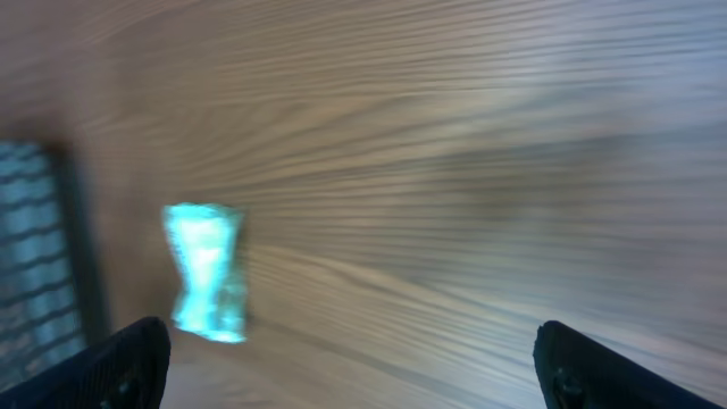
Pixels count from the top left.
Query: Does the teal packet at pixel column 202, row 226 lie closer than 20 cm to the tips of the claw? (yes/no)
Result: no
